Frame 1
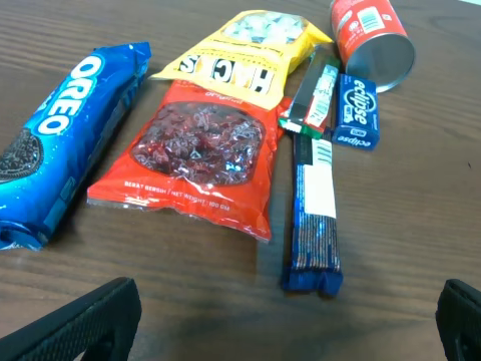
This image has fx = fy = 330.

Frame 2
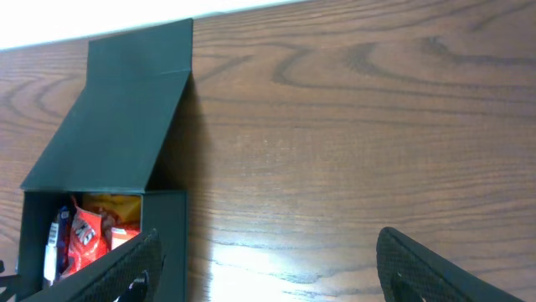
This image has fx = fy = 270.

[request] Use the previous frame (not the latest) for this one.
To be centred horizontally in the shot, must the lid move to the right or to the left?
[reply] left
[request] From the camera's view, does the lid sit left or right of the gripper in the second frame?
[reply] left
